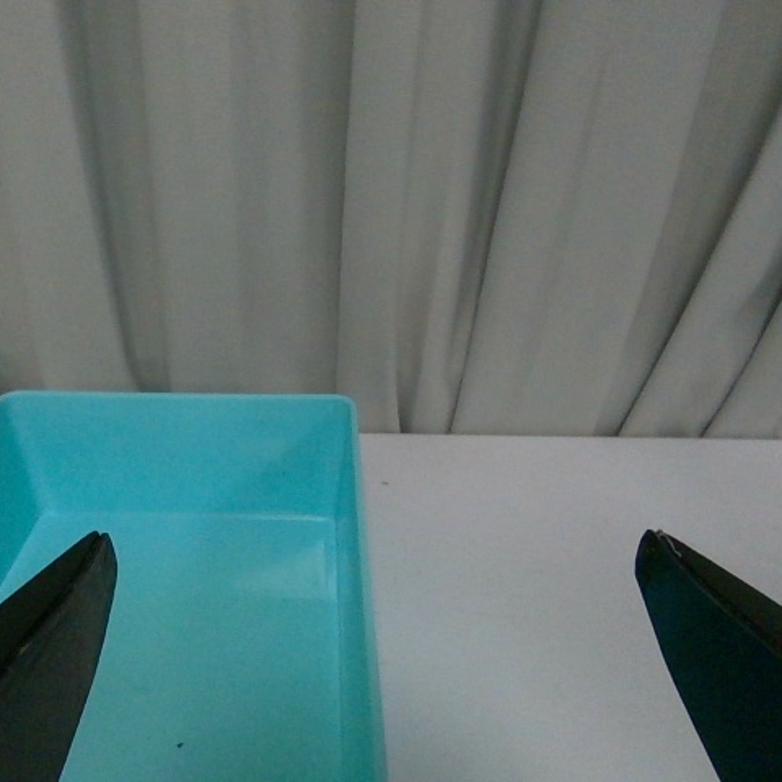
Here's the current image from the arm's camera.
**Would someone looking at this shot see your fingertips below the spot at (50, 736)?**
No.

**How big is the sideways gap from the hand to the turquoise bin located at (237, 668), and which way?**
That's 49 millimetres left.

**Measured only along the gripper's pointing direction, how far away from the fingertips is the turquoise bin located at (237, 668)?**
168 millimetres in the pointing direction.

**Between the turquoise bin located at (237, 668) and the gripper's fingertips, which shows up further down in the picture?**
The turquoise bin located at (237, 668) is further down in the picture.

